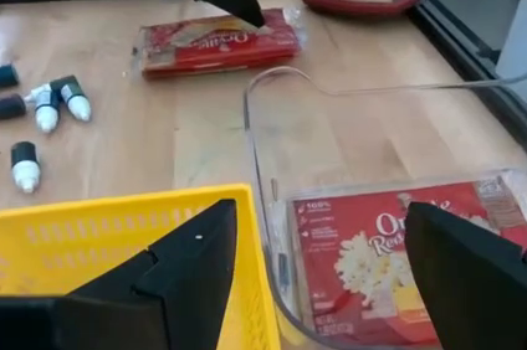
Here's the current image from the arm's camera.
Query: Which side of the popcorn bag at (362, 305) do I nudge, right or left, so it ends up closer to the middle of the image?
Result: Right.
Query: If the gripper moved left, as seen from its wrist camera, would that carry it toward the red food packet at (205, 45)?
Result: Yes.
